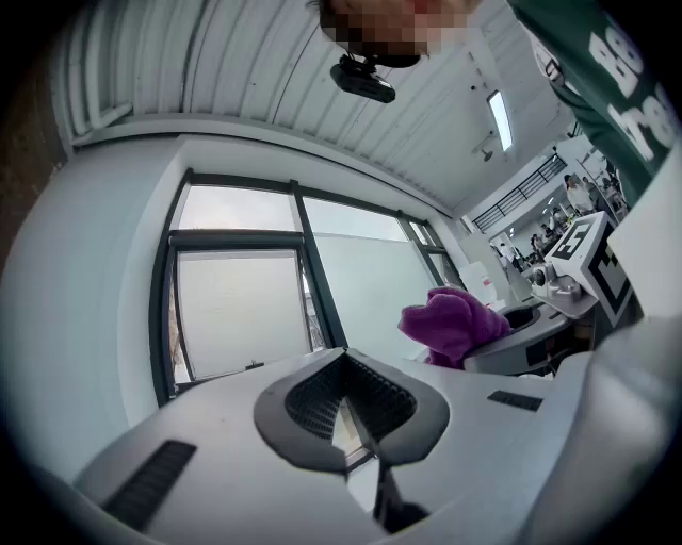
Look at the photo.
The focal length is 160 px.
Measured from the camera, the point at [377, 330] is 1.2 m away.
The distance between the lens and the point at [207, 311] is 0.8 m.
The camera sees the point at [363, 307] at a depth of 1.2 m.
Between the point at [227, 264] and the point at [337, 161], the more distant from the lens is the point at [337, 161].
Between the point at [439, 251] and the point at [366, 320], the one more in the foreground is the point at [366, 320].
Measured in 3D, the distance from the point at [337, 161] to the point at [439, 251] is 2.1 m.
